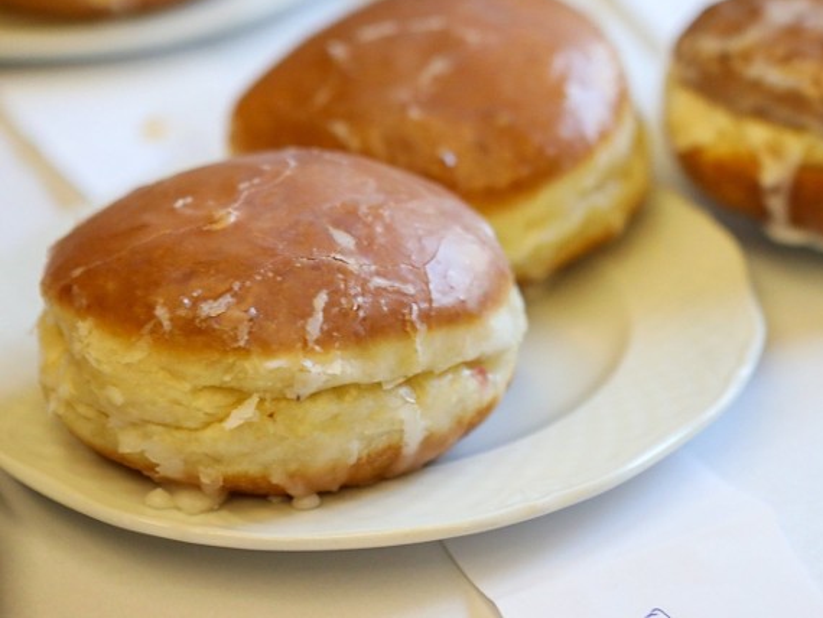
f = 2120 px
Tip to tip, the donut with icing @ <277, 322> measures about 9.3cm.
From the lens, the donut with icing @ <277, 322> is about 39.8cm away.
